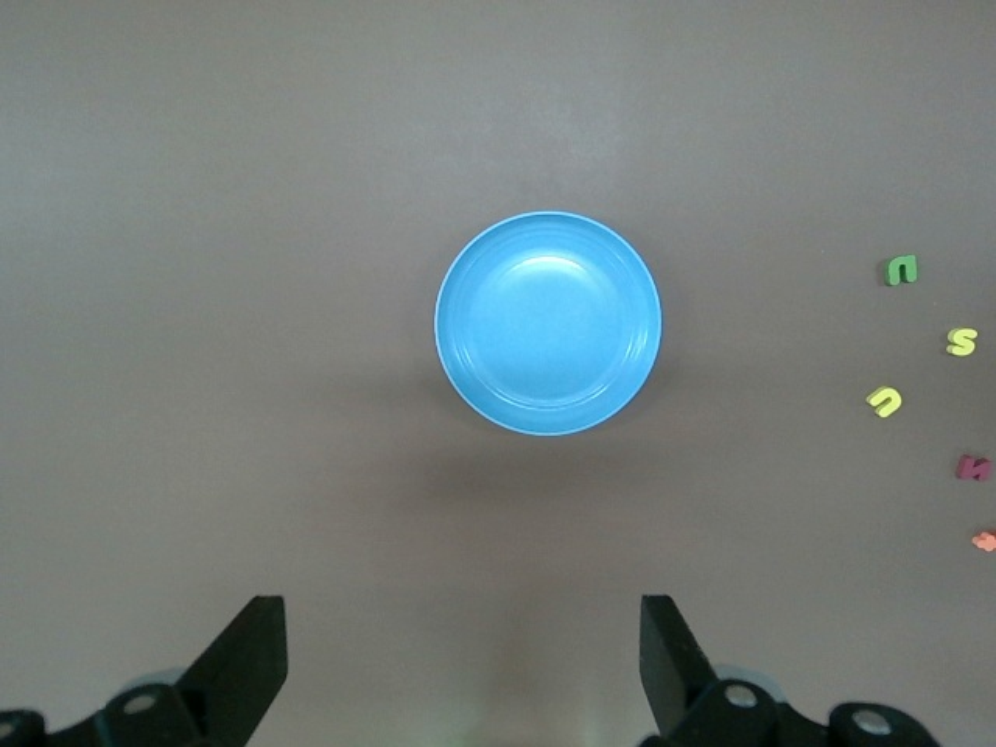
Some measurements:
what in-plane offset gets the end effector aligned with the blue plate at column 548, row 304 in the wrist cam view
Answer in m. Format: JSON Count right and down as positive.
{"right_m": 0.051, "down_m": -0.097}

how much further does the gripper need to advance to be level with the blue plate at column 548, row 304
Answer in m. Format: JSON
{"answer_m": 0.388}

